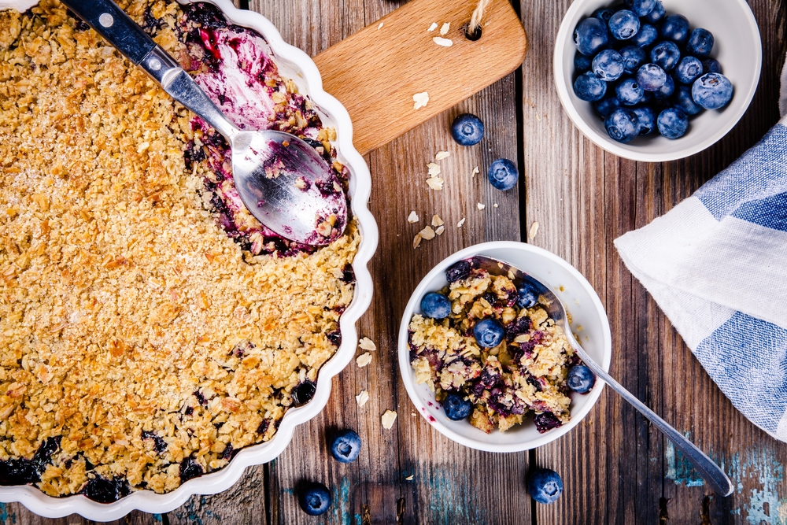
Question: How far does the metal serving spoon near [649, 414] extend at its longest? Round it.
Answer: 16 cm

Question: Find the distance between the metal serving spoon near [649, 414] and the camera. Round it.
Answer: 30 cm

Question: What depth would a depth sensor at the camera report for the blueberry crumble near [493, 353]? Round it.
Answer: 32 cm

Question: If I drew a straight line from the blueberry crumble near [493, 353] to the metal serving spoon near [649, 414], how long would it be? Round it.
Answer: 7 cm

